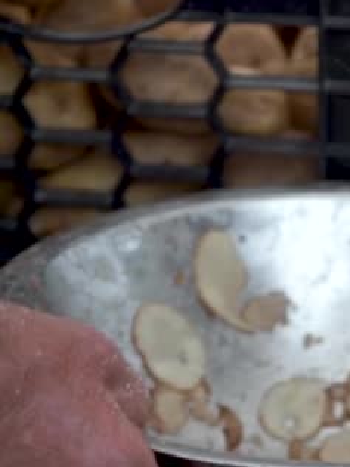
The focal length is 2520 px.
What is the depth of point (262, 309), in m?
1.322
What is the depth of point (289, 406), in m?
1.293
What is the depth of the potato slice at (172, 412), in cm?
125.8
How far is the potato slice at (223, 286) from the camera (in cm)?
131.2
